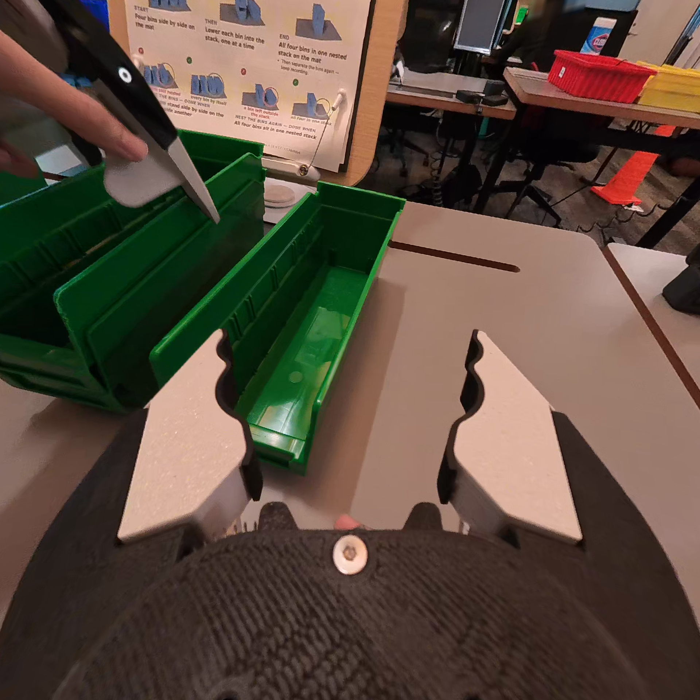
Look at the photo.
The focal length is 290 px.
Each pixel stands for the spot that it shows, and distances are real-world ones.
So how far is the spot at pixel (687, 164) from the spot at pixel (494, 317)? 4.834 m
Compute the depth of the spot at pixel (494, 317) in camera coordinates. 0.370 m
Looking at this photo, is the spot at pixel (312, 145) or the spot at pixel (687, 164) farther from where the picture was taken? the spot at pixel (687, 164)
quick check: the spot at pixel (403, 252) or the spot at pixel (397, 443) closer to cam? the spot at pixel (397, 443)
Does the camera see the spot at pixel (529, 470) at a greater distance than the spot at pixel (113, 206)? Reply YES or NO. NO
